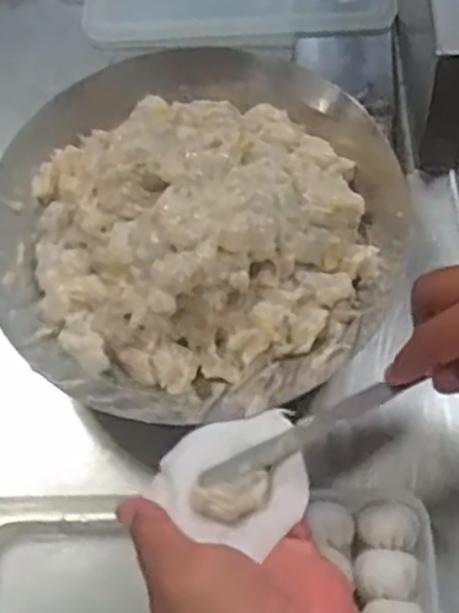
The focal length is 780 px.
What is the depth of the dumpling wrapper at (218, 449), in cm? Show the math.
Edges: (182, 532), (291, 422)
Physical span ~ 8.8 cm
Span in pixels = sqrt((291 - 182)**2 + (532 - 422)**2) = 155 px
Distance from the camera = focal length * physical span / span in pixels = 780 * 8.8 / 155 = 44.3 cm
